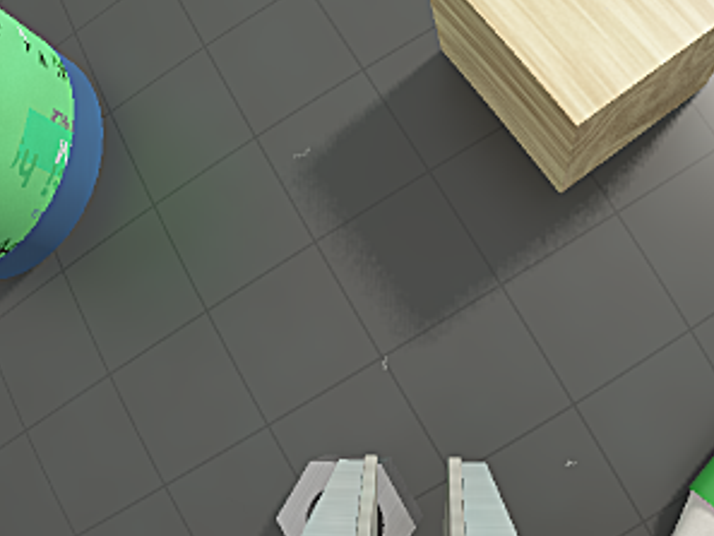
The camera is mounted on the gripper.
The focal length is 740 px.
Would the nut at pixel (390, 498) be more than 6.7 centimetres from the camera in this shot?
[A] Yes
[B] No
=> A
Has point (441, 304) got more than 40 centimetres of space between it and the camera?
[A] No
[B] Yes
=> A
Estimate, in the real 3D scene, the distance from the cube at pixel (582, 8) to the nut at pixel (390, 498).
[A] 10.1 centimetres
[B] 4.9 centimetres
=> A
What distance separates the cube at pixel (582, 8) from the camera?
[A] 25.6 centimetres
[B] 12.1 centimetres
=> B
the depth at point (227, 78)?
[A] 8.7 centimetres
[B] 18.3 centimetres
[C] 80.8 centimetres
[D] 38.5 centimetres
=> B
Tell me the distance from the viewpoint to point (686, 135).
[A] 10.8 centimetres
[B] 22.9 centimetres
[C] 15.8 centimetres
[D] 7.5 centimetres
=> C
